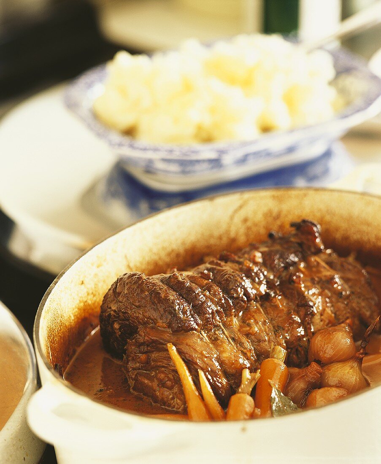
<question>Where along the depth axis is the baby carrot at pixel [189, 388], counting from the camera?</question>
<answer>59.9 centimetres</answer>
